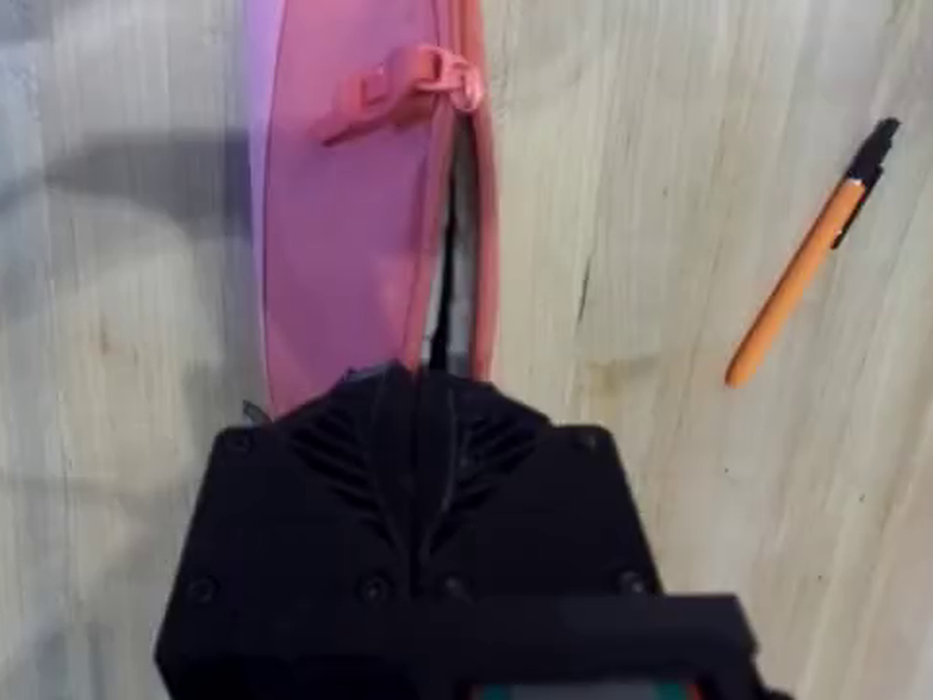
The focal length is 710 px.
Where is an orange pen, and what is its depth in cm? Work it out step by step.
Position in the image: (805, 253)
Endpoints: (733, 386), (896, 119)
Size in the image = sqrt((896 - 733)^2 + (386 - 119)^2) = 313 px
Physical size ≈ 14.7 cm
Depth = focal length * physical size / size in the image = 710 * 14.7 / 313 = 33.3 cm
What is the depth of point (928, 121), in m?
0.35
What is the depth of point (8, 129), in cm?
26.0
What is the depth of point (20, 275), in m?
0.28
